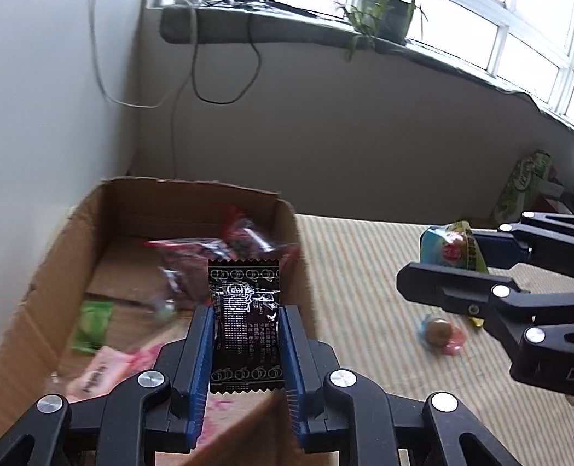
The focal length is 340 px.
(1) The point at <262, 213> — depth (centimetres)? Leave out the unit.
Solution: 29.6
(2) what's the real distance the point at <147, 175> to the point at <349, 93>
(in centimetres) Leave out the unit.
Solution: 49.0
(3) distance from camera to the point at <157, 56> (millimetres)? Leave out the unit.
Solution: 561
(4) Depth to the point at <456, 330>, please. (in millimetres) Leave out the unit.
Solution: 281
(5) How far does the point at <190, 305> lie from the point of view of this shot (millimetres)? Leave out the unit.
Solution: 224
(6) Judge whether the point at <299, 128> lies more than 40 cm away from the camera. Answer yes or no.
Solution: Yes.
